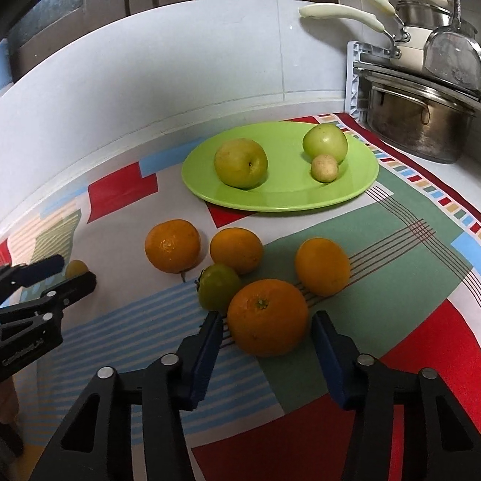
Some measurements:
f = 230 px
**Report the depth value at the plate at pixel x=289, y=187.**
It's roughly 21.3 cm from the lens.

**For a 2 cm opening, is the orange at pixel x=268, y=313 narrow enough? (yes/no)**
no

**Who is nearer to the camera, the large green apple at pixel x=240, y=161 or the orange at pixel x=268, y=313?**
The orange, by the look of it.

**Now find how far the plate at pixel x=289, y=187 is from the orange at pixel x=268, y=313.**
14.6 cm or so.

